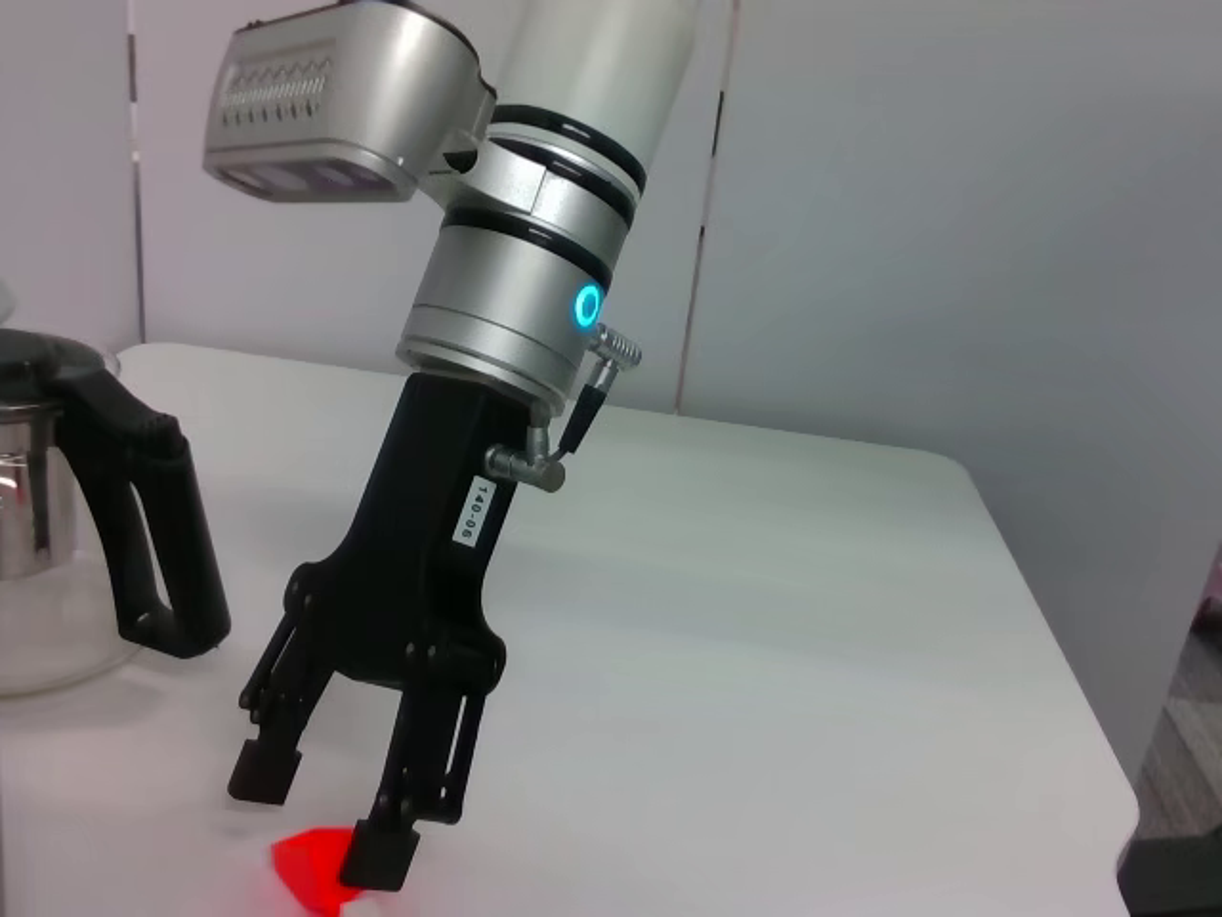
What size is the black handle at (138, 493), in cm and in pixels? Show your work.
True size ≈ 10.9 cm
Opposite edges: (99, 372), (192, 655)
Size in pixels = √((192 − 99)² + (655 − 372)²) = 298 px
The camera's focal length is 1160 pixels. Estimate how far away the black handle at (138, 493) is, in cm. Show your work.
Depth = focal length × true size / size in pixels = 1160 × 10.9 / 298 = 42.4 cm
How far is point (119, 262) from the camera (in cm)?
81.1
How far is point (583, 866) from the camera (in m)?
0.390
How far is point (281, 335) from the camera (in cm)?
84.9
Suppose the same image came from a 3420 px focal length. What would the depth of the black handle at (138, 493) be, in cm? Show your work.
Depth = focal length × true size / size in pixels = 3420 × 10.9 / 298 = 125.1 cm
